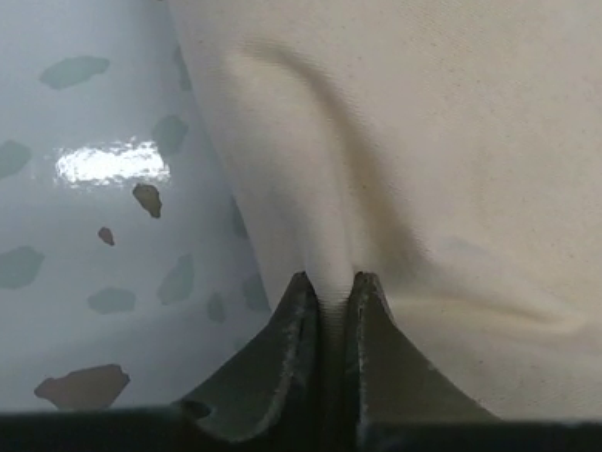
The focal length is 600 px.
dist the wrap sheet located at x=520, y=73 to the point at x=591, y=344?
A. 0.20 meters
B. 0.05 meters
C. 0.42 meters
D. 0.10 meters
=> D
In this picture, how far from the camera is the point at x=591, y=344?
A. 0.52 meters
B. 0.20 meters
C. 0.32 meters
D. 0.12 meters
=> B
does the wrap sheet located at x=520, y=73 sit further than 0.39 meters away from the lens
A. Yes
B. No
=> B
